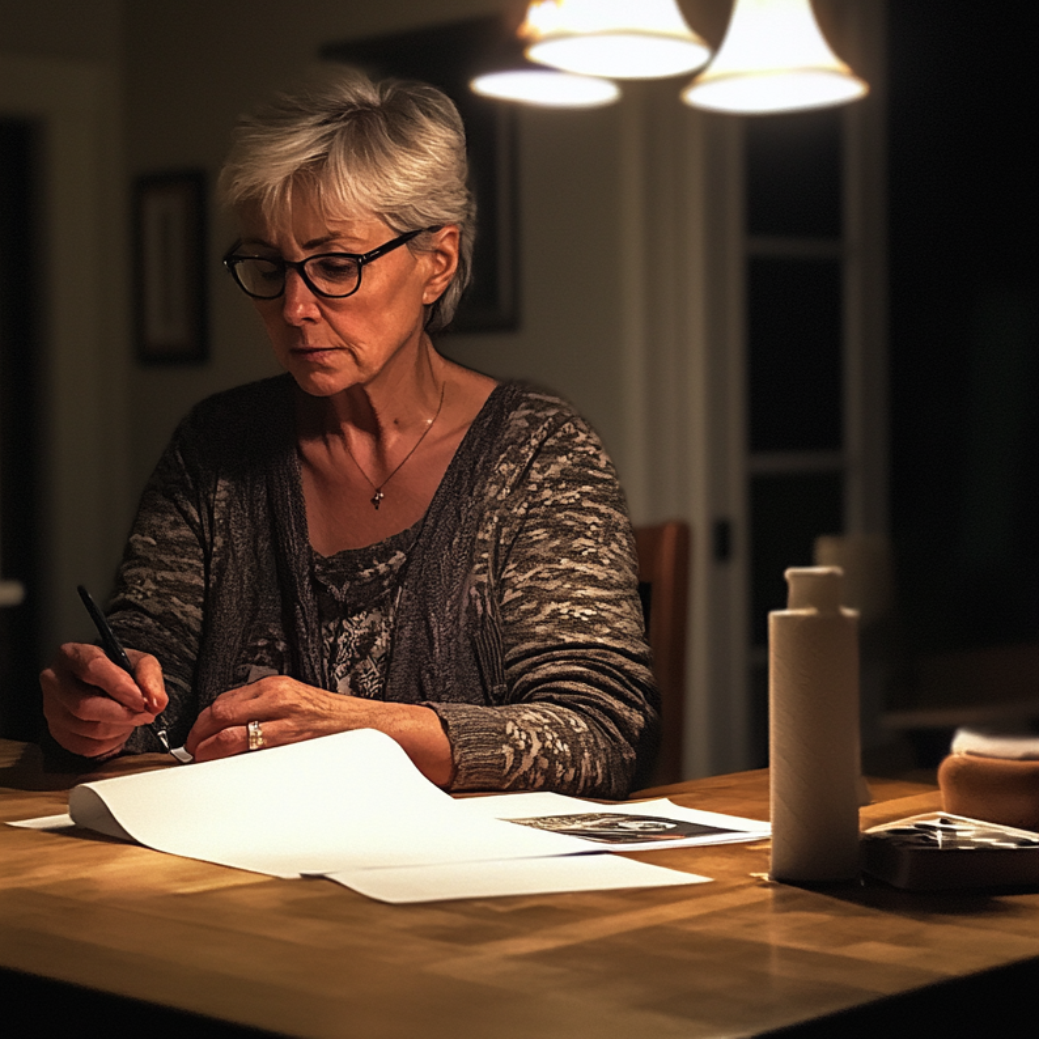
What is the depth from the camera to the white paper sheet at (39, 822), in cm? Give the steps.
Edges: (12, 826), (71, 818)
Real size across the line of sight ≈ 4.2 cm
Size in pixels = √((71 - 12)² + (826 - 818)²) = 60 px
Focal length ≈ 1860 px
Depth = focal length × real size / size in pixels = 1860 × 4.2 / 60 = 130.2 cm
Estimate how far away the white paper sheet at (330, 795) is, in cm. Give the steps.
Edges: (71, 792), (593, 847)
Real size across the line of sight ≈ 34.5 cm
Size in pixels = √((593 - 71)² + (847 - 792)²) = 525 px
Depth = focal length × real size / size in pixels = 1860 × 34.5 / 525 = 122.2 cm
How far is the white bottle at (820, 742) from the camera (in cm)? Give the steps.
Edges: (814, 567), (814, 880)
Real size across the line of sight ≈ 18.3 cm
Size in pixels = 880 - 567 = 313 px
Depth = focal length × real size / size in pixels = 1860 × 18.3 / 313 = 108.7 cm
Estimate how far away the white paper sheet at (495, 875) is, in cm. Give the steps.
Edges: (326, 875), (709, 880)
Real size across the line of sight ≈ 22.2 cm
Size in pixels = √((709 - 326)² + (880 - 875)²) = 383 px
Depth = focal length × real size / size in pixels = 1860 × 22.2 / 383 = 107.8 cm
